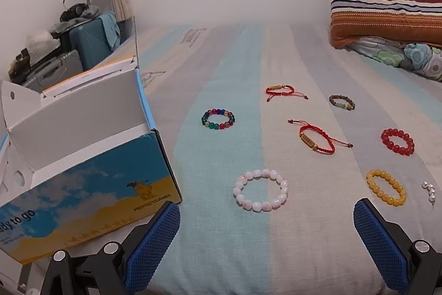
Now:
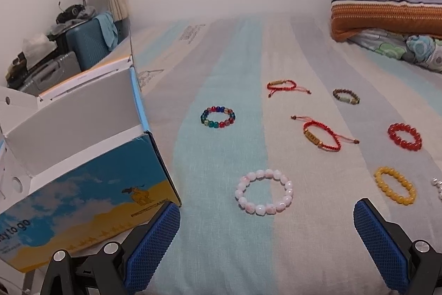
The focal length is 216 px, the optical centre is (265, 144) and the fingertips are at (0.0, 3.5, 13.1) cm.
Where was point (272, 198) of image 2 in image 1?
[268, 196]
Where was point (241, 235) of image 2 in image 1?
[239, 233]
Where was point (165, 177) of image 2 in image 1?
[168, 173]
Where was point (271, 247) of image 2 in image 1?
[267, 244]
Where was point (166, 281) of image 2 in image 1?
[164, 273]
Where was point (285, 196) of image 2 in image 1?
[280, 194]
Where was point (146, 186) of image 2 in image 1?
[149, 181]
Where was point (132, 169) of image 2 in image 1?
[137, 164]
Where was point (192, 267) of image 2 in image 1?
[190, 265]
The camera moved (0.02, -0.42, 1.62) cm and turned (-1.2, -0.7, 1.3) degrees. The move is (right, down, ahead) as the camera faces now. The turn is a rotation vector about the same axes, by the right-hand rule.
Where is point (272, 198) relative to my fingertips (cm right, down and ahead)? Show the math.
Same point in image 1: (268, 196)
Lens distortion: small
Corrected for the turn = (268, 196) rotated by (1.2, 0.7, -1.3) degrees = (272, 191)
Disparity in y = 191 - 198 = -7 px, too small to triangulate
Estimated depth ≈ 25.9 cm
Right of the camera = (x - centre x) * depth / focal length = (272 - 265) * 25.9 / 216 = 0.8 cm
Down from the camera = (y - centre y) * depth / focal length = (198 - 144) * 25.9 / 216 = 6.5 cm
From the fingertips = (right, down, depth) - fingertips = (0.8, 6.5, 25.9) - (0.0, 3.5, 13.1) = (0.8, 3.0, 12.8) cm
Between the fingers? no
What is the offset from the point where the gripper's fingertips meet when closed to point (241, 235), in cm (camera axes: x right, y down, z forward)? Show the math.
Same point in image 1: (239, 233)
Lens distortion: small
Corrected for the turn = (239, 233) rotated by (1.2, 0.7, -1.3) degrees = (244, 228)
Disparity in y = 228 - 235 = -7 px, too small to triangulate
Estimated depth ≈ 22.5 cm
Right of the camera ≈ -2.7 cm
Down from the camera ≈ 10.1 cm
From the fingertips = (right, down, depth) - fingertips = (-2.7, 10.1, 22.5) - (0.0, 3.5, 13.1) = (-2.7, 6.6, 9.4) cm
Between the fingers? no
